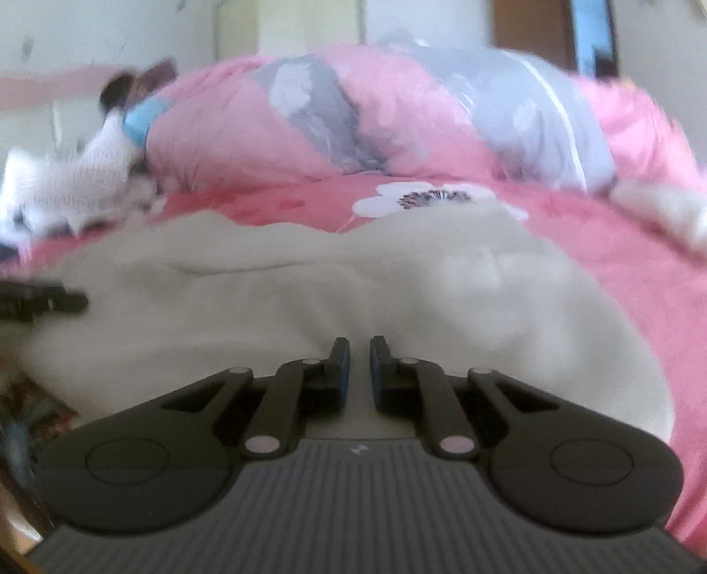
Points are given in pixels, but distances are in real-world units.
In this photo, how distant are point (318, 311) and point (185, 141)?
55.8cm

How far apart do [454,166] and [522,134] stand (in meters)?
0.140

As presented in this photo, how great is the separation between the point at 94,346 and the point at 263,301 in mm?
106

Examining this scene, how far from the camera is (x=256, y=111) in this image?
53.5 cm

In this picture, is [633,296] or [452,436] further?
[633,296]

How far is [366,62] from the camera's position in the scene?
0.517 m

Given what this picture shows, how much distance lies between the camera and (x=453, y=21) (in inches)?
75.56

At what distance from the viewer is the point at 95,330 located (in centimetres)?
15.1

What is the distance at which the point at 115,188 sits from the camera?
1.531ft

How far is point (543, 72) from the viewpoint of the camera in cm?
43.5

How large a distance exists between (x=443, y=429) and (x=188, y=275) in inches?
7.54

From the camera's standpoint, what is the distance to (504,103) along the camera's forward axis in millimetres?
455

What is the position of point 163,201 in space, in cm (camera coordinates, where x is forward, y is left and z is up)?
(57.3, 39.8, 15.1)

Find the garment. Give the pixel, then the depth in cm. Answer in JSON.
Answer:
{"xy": [309, 300], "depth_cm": 16.6}

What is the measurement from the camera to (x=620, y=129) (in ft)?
1.500

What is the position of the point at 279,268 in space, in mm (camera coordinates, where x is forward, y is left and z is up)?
(192, 48, 5)

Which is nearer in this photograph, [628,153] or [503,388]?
[503,388]

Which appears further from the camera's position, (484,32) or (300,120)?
(484,32)
